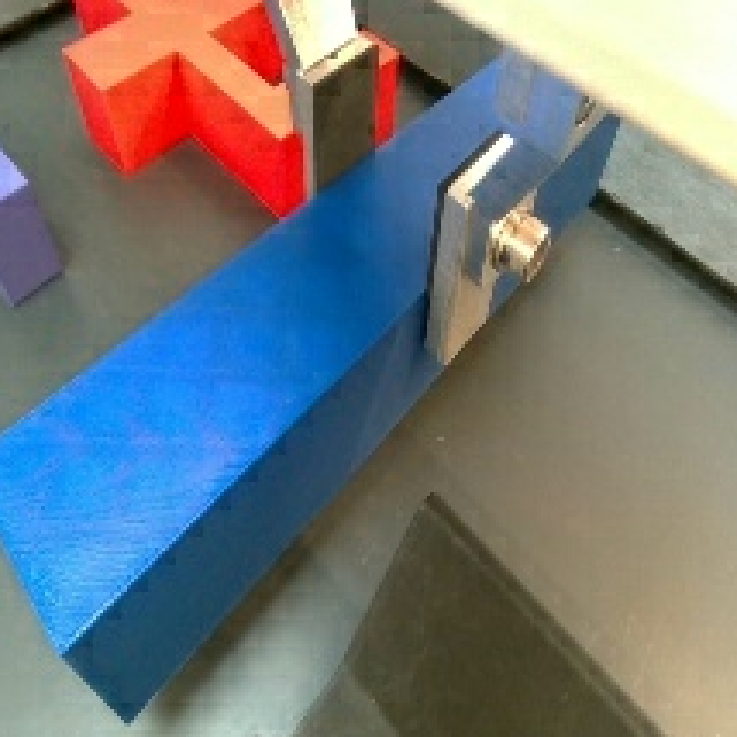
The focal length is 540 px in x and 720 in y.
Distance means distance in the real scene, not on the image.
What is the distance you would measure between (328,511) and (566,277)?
11.9 centimetres

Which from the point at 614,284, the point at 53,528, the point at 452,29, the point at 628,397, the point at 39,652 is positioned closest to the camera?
the point at 53,528

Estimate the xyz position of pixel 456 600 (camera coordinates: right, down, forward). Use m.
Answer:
(0.019, 0.038, 0.119)

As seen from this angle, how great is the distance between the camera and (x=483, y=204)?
0.408ft

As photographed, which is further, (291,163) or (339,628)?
(291,163)

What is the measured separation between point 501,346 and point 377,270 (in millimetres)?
66

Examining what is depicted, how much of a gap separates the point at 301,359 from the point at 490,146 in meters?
0.061

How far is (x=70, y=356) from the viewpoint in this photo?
18.0 cm

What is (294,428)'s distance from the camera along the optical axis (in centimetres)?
12.4

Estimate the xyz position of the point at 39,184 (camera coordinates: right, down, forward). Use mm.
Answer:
(-135, -57, 218)

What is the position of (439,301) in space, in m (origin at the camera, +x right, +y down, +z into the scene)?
(0.018, -0.013, 0.142)

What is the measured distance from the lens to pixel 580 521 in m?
0.164

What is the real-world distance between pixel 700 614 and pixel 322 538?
109 mm

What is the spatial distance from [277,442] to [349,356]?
0.081 feet

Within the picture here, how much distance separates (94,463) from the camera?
114mm

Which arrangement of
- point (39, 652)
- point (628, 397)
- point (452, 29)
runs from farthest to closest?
point (452, 29)
point (628, 397)
point (39, 652)

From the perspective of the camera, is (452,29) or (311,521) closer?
(311,521)

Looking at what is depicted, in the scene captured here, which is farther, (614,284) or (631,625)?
(614,284)

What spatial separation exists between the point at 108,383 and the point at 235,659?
0.062 m

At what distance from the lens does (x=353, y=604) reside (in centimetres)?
14.8

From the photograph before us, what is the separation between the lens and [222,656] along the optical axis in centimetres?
13.9

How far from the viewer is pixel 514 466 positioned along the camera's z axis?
0.171 metres

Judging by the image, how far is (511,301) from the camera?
0.671 ft
